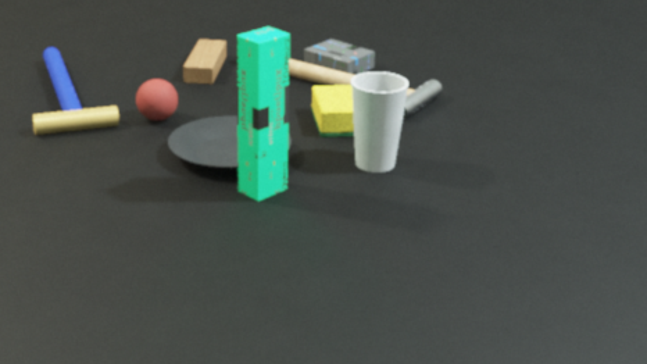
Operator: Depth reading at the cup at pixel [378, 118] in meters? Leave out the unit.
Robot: 1.29
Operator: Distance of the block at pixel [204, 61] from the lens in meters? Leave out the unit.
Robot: 1.59
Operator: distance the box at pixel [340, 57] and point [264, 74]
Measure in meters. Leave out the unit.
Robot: 0.46
